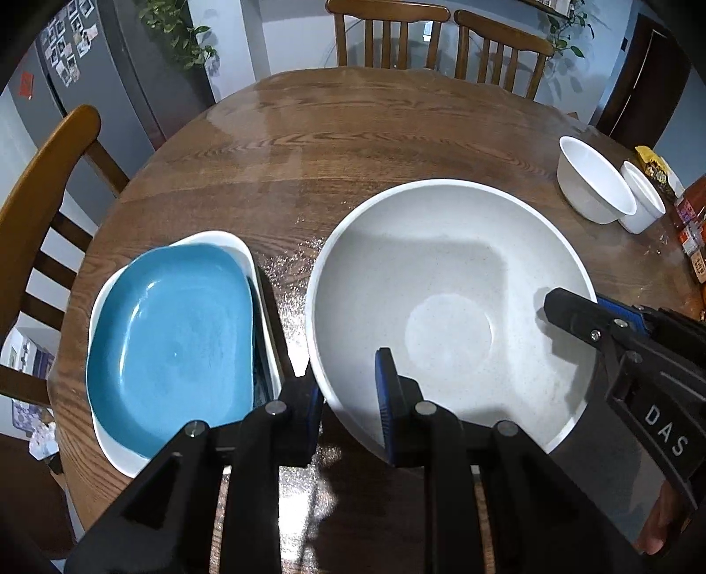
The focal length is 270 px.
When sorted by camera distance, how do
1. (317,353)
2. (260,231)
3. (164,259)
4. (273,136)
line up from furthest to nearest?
(273,136) > (260,231) > (164,259) > (317,353)

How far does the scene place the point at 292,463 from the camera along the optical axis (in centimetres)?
6.7

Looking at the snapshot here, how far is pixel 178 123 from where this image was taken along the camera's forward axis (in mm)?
769

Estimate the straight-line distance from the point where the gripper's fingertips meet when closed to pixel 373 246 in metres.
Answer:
0.06

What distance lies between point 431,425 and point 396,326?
0.262 ft

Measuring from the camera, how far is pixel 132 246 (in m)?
0.19

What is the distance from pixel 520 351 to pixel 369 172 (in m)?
0.18

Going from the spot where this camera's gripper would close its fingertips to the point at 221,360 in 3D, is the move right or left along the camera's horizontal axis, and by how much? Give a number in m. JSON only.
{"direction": "left", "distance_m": 0.073}

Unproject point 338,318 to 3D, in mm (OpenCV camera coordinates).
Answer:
(-7, 13, 121)

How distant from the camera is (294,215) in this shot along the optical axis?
19.6 cm

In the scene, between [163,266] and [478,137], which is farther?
[478,137]

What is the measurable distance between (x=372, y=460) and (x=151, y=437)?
127 mm

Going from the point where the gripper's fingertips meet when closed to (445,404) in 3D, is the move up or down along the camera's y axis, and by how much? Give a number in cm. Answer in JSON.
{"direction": "down", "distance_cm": 2.6}

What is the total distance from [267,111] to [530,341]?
0.37 m

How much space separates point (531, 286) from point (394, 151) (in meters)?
0.17

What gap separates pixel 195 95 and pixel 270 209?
117.5 centimetres

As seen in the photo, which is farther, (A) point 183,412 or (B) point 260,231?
(B) point 260,231

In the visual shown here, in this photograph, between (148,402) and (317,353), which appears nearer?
(317,353)

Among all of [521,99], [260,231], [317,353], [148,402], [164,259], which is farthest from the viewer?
[521,99]

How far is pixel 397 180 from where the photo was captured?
212 millimetres

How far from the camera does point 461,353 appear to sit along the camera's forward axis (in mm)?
143

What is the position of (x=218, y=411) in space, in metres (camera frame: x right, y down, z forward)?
(-0.072, 0.065, 0.120)

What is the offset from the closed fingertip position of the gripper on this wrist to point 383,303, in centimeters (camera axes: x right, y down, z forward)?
(1.6, -2.7, 1.2)

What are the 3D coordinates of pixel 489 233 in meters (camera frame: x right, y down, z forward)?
(0.077, -0.032, 0.139)

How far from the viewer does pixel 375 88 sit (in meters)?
0.31

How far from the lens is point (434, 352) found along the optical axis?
144 mm

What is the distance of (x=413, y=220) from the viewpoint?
13.8 centimetres
